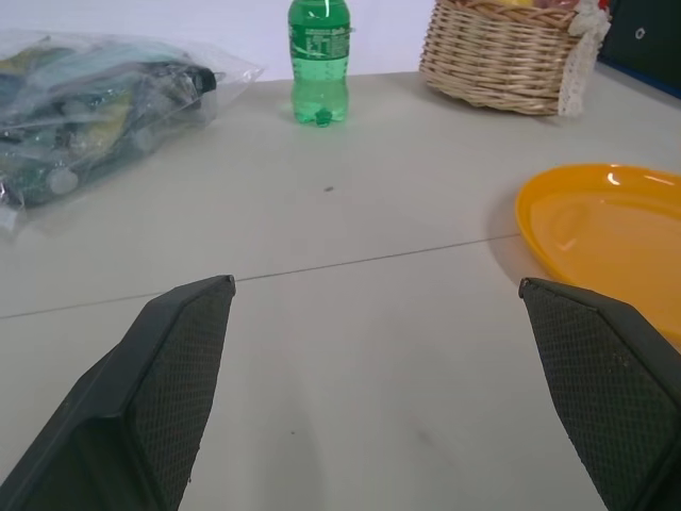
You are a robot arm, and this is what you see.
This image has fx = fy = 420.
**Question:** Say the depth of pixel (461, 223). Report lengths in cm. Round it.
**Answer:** 32 centimeters

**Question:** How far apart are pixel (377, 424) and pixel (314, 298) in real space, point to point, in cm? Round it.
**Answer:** 9 centimeters

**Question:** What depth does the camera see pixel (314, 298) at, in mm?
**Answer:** 260 millimeters

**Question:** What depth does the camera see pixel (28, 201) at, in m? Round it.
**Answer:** 0.32 meters

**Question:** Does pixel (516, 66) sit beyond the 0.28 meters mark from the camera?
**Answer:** Yes

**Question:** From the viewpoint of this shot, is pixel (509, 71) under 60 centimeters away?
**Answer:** Yes

